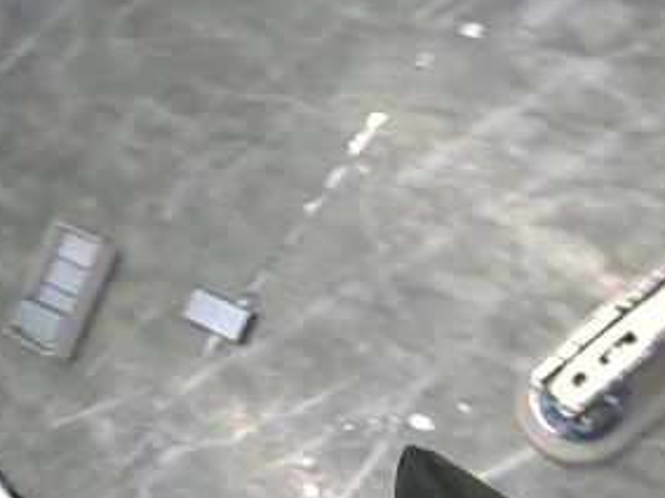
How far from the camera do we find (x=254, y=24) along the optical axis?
15.46 inches

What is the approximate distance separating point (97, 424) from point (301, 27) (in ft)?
0.593

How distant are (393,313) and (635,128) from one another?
9.8cm

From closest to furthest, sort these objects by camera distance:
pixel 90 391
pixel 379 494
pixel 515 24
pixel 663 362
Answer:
pixel 663 362 < pixel 379 494 < pixel 515 24 < pixel 90 391

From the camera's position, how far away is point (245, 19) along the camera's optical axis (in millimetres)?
395

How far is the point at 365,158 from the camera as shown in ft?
1.166

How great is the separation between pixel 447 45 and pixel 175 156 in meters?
0.117

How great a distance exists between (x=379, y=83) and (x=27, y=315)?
0.566 ft

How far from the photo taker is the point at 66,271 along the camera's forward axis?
388 mm

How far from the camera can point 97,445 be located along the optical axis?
365mm

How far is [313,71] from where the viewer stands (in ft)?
1.231

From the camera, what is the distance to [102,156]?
40.5 cm

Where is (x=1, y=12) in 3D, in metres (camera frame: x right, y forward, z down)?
(-0.165, 0.456, -0.118)

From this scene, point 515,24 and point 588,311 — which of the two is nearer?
point 588,311

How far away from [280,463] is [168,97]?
166mm

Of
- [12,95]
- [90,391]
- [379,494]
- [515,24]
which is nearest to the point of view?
[379,494]

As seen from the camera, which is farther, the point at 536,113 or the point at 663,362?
the point at 536,113

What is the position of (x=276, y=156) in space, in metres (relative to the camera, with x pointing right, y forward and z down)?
(-0.023, 0.371, -0.036)

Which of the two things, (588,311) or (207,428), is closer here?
(588,311)

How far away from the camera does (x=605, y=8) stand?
338 mm

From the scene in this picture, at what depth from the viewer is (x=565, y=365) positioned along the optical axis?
284 mm

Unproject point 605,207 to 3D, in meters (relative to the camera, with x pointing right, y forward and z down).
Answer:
(0.086, 0.317, -0.012)

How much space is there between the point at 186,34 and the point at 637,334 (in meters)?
0.229
